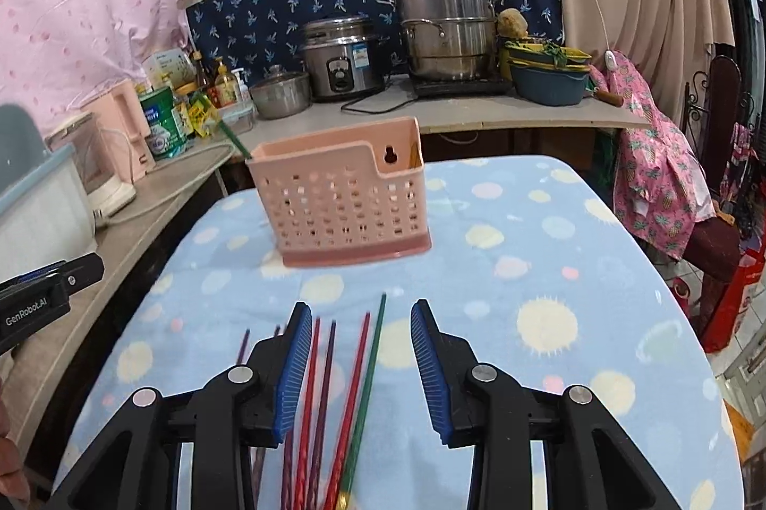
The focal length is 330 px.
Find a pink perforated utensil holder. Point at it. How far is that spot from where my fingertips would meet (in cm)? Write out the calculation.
Where the fingertips would meet: at (364, 321), depth ≈ 12.9 cm
Pink perforated utensil holder: at (342, 196), depth ≈ 34.5 cm
Forward = object depth - fingertip depth = 34.5 - 12.9 = 21.6 cm
Right of the fingertips ≈ -2.0 cm
Down from the fingertips ≈ -7.2 cm
Total distance = √(forward² + right² + down²) = √(21.6² + (-2.0)² + (-7.2)²) = 22.9 cm
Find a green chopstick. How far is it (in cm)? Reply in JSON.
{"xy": [348, 474], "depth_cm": 19.3}
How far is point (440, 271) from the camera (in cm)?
35.4
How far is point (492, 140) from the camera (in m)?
0.76
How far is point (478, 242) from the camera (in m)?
0.38
